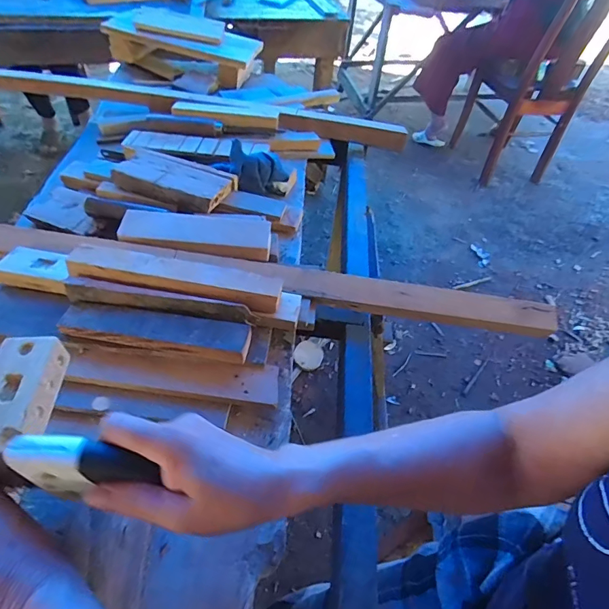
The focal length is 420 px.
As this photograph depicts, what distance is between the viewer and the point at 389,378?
1297 mm

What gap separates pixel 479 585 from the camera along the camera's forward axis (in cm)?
40.0

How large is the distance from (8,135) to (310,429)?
2.105m

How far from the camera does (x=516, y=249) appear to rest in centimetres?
177.7

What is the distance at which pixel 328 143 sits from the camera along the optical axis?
83.6 centimetres

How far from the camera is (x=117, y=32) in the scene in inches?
36.91

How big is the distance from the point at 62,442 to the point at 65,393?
201 millimetres

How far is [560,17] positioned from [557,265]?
0.990 m

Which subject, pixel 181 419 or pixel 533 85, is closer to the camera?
pixel 181 419

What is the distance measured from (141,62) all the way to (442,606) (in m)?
1.186

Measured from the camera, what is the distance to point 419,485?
31.3 centimetres

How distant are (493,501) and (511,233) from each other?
1767 mm

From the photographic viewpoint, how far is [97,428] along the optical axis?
16.89 inches

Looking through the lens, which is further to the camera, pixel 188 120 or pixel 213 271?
pixel 188 120

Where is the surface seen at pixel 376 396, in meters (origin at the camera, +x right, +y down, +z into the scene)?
(0.210, 0.267, 1.206)

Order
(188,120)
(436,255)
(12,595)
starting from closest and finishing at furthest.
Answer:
1. (12,595)
2. (188,120)
3. (436,255)

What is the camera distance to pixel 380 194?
1972 mm

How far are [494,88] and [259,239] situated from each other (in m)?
2.020

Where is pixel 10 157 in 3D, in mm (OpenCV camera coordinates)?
(-1327, -663, 1953)

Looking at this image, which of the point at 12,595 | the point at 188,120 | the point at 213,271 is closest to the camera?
the point at 12,595

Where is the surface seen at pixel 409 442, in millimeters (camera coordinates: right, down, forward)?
(82, 107, 322)

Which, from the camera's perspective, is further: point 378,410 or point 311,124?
point 378,410

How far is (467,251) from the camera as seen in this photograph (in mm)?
1727
